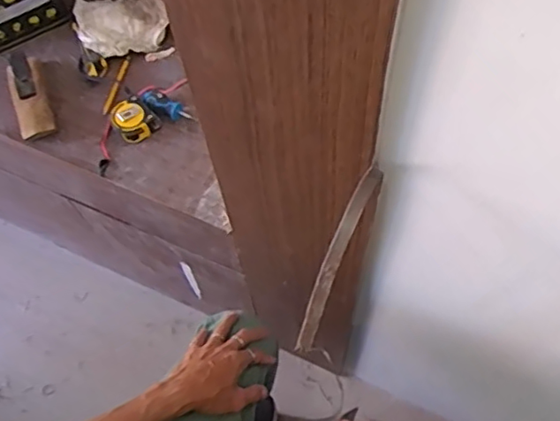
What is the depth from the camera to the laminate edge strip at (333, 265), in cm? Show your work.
Edge pixels: (375, 164), (298, 352)
Real size parallel to the image plane ≈ 18.1 cm
Size in pixels = √((375 − 298)² + (352 − 164)²) = 203 px
Focal length ≈ 570 px
Depth = focal length × real size ÷ size in pixels = 570 × 18.1 ÷ 203 = 50.8 cm
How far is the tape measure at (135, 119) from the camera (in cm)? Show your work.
Edge pixels: (119, 102), (149, 137)
Real size parallel to the image plane ≈ 7.6 cm
Size in pixels = √((149 − 119)² + (137 − 102)²) = 46 px
Depth = focal length × real size ÷ size in pixels = 570 × 7.6 ÷ 46 = 94.2 cm
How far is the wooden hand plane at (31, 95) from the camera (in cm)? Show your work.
Edge pixels: (17, 52), (41, 137)
Real size parallel to the image plane ≈ 14.7 cm
Size in pixels = √((41 − 17)² + (137 − 52)²) = 88 px
Depth = focal length × real size ÷ size in pixels = 570 × 14.7 ÷ 88 = 95.2 cm
